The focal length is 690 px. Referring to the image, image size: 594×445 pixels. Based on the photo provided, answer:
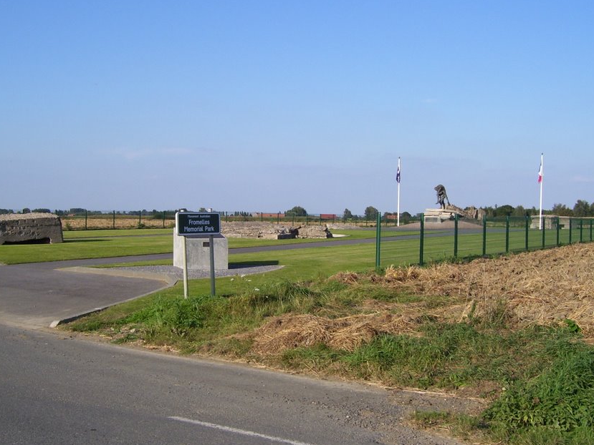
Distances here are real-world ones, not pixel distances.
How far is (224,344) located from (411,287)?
6.00 m

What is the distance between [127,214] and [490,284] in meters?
67.3

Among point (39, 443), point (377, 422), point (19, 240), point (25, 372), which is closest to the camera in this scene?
point (39, 443)

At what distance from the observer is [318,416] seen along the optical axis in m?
7.13

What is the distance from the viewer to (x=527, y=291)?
45.5ft

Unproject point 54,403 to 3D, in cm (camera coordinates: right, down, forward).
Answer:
(-254, 190, 722)

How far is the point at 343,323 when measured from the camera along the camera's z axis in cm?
1102

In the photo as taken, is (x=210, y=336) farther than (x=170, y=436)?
Yes

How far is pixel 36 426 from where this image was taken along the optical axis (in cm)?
634

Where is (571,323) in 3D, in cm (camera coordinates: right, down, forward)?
(415, 152, 1058)

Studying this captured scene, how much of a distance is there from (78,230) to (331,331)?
148 ft

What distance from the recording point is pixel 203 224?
1384 cm

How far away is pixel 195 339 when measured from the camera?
11.1m

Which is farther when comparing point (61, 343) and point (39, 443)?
point (61, 343)

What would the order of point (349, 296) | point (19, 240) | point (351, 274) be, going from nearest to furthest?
point (349, 296) → point (351, 274) → point (19, 240)

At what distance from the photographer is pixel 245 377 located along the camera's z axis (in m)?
8.85

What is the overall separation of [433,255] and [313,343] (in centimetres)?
1216

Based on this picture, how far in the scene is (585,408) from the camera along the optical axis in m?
6.65

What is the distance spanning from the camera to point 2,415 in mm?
6663

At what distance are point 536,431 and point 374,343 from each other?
143 inches

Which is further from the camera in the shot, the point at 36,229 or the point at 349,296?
the point at 36,229

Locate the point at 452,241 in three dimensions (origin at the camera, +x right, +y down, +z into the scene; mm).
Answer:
(5379, 660, 24148)

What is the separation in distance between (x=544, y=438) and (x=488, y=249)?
19.3 metres
